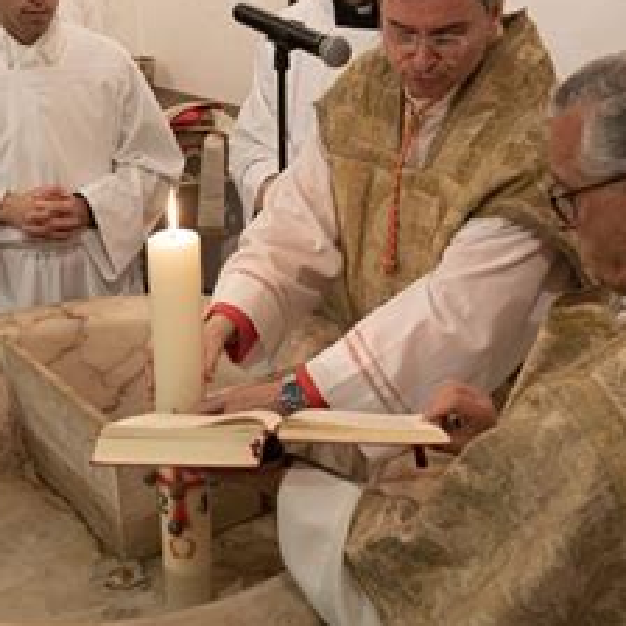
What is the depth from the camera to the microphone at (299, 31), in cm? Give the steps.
Edges: (232, 10), (349, 58)
Real span across the view ≈ 26.1 cm
Span in pixels = √((349 - 232)² + (58 - 10)²) = 126 px
Focal length ≈ 1170 px
Distance from the camera = focal length · real span / span in pixels = 1170 · 26.1 / 126 = 242.4 cm
